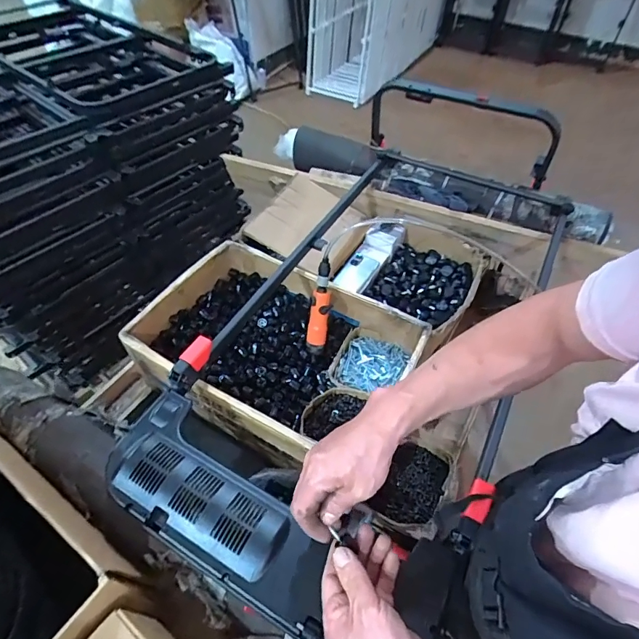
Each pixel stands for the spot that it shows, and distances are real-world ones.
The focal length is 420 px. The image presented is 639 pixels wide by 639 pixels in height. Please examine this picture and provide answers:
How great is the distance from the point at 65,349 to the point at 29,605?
1.455 metres

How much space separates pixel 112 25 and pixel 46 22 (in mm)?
346

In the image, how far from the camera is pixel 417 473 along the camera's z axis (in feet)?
2.570

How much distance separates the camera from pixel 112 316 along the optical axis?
1.882m

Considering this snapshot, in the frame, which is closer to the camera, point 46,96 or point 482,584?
point 482,584

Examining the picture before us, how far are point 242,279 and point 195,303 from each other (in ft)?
0.442

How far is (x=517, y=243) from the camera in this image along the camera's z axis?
1.050 metres

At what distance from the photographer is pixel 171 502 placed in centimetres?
55.2

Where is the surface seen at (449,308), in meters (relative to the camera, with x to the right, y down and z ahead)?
(0.308, -0.027, 0.994)

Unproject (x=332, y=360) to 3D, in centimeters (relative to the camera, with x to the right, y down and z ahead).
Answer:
(2.8, 8.9, 90.7)

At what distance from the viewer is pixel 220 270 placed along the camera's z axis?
3.377ft

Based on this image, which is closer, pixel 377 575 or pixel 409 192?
pixel 377 575

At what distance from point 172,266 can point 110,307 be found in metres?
0.508

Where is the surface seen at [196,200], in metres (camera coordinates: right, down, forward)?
(-0.588, -0.568, 2.001)

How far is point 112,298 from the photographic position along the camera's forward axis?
6.292ft

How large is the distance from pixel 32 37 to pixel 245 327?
2006 millimetres

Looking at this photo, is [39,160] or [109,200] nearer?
[39,160]

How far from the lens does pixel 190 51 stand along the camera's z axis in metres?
1.569

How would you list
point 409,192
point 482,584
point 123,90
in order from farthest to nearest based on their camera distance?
point 123,90
point 409,192
point 482,584

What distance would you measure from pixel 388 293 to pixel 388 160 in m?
0.414

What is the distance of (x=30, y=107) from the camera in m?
1.420

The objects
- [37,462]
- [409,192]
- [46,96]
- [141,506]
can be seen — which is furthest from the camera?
[46,96]

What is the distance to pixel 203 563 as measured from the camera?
0.517 m
